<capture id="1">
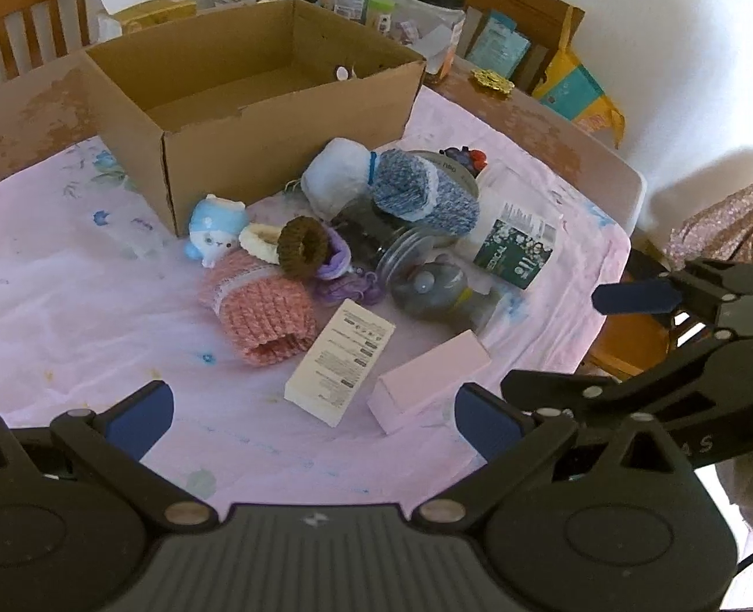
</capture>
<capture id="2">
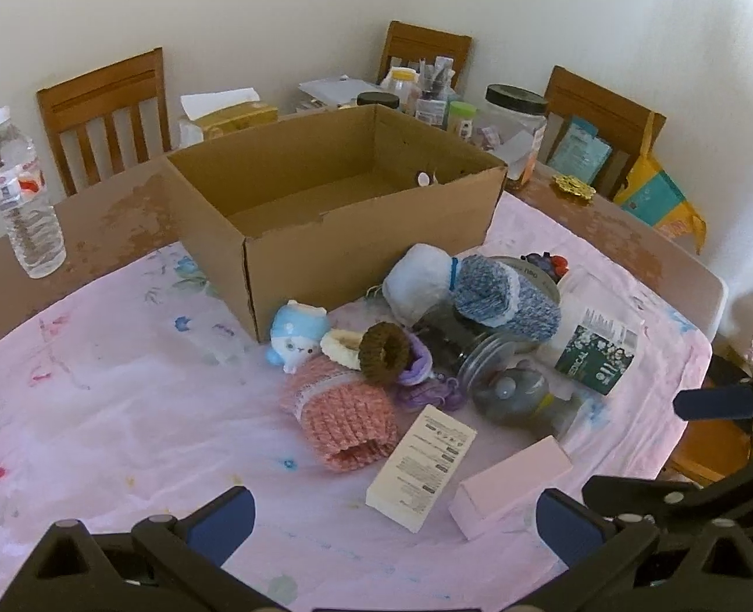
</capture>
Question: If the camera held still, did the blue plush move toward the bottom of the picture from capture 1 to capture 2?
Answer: Yes

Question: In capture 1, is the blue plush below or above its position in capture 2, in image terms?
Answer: Above

